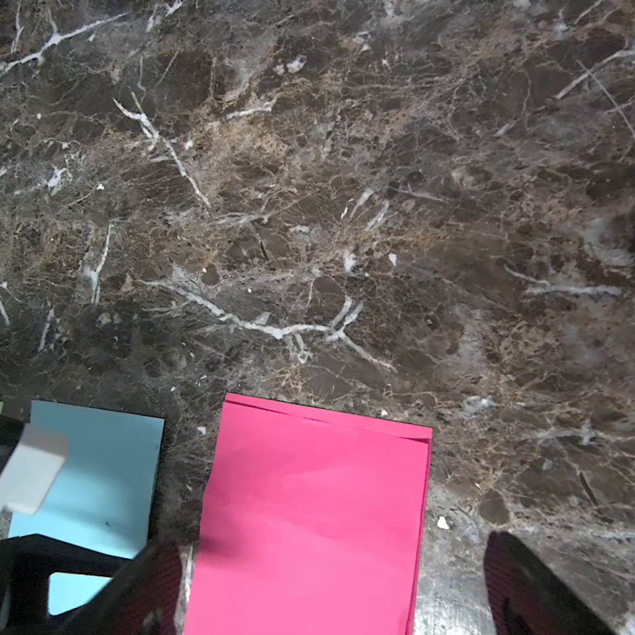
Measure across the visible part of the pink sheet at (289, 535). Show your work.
True span ≈ 15.3 cm
Edge pixels: (201, 524), (419, 552)
Span in the image = √((419 - 201)² + (552 - 524)²) = 220 px
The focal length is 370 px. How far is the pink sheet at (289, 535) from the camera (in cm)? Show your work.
Distance from the camera = focal length × true span / span in the image = 370 × 15.3 / 220 = 25.7 cm
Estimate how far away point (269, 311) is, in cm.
27.4
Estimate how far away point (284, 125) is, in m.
0.293
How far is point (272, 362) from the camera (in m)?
0.268
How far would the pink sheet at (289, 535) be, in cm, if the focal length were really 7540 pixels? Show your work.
Distance from the camera = focal length × true span / span in the image = 7540 × 15.3 / 220 = 524.4 cm
